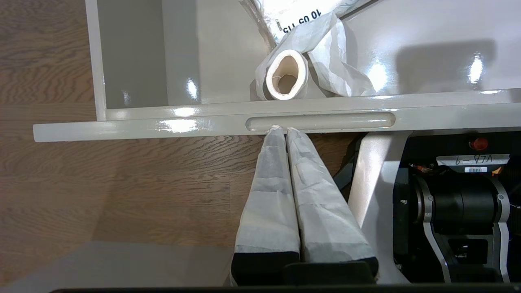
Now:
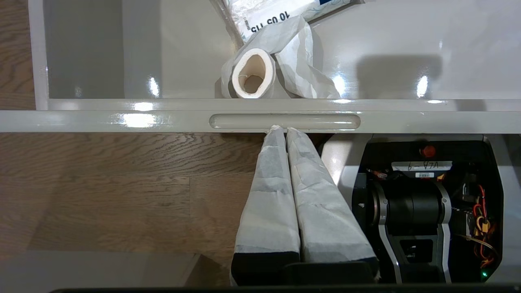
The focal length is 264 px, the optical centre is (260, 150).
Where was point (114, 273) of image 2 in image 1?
[163, 264]
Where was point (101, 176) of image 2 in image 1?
[149, 175]
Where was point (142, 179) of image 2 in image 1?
[185, 177]
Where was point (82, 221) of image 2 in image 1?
[134, 216]
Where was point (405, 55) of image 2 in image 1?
[449, 42]
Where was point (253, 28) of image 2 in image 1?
[285, 29]
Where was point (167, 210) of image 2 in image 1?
[208, 206]
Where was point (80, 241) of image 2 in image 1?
[133, 234]
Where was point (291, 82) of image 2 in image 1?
[325, 80]
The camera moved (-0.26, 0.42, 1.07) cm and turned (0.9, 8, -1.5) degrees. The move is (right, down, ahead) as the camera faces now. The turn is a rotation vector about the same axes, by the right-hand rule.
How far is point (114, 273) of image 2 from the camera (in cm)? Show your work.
Match in image 1: (163, 264)
Lens distortion: small
With the camera's turn undone = (163, 264) rotated by (-0.9, -8, 1.5) degrees = (114, 273)
Parallax in x = 114 - 114 = 0 px, too small to triangulate
Depth: about 77.3 cm
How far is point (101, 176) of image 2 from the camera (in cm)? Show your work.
Match in image 1: (149, 175)
Lens distortion: small
With the camera's turn undone = (149, 175) rotated by (-0.9, -8, 1.5) degrees = (102, 178)
Parallax in y = 178 - 176 = 2 px, too small to triangulate
Depth: about 84.0 cm
